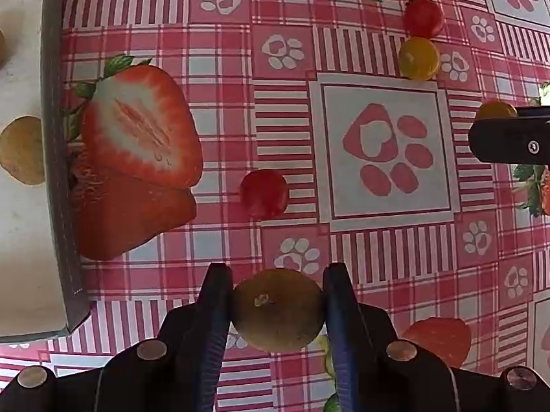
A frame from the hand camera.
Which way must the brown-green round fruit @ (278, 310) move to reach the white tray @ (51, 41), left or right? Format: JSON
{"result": "left"}
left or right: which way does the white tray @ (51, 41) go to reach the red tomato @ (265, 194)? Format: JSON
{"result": "right"}
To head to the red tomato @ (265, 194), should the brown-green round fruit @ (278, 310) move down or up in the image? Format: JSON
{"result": "up"}
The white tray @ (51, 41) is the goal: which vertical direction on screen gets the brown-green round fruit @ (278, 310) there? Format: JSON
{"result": "up"}
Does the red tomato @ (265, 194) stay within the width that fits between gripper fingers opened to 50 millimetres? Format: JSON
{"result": true}
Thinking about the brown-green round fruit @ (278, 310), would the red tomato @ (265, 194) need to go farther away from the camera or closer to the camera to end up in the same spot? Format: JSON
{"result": "closer"}
